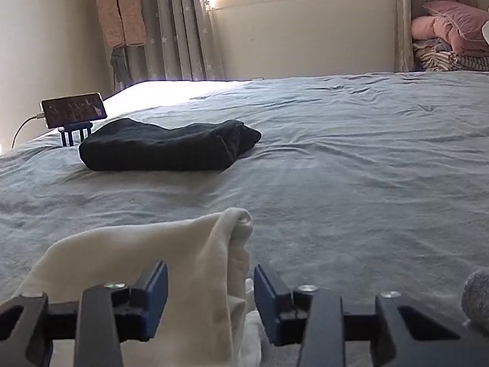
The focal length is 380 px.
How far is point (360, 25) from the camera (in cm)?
223.0
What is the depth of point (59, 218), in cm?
46.7
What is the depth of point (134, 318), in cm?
9.2
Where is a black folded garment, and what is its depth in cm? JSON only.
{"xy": [170, 146], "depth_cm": 57.1}
